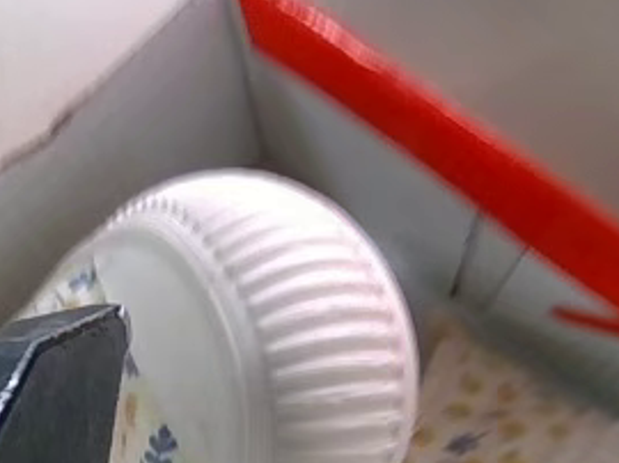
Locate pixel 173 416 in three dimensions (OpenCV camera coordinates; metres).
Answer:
(-0.020, 0.028, 0.136)

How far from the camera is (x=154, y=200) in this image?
13.9 centimetres

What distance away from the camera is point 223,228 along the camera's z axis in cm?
12.9

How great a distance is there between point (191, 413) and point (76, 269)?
0.107ft

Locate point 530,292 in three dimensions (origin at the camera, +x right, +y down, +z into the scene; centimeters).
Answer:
(4.8, 1.3, 19.2)

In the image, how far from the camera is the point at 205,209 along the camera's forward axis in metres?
0.132

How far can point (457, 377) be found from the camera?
208 mm

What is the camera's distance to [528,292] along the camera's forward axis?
193mm

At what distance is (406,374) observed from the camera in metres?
0.140

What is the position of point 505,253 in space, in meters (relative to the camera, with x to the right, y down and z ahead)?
(0.041, 0.005, 0.188)

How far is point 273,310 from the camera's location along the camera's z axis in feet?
0.404

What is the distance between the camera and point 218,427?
0.131 m

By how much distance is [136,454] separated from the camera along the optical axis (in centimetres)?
14.2
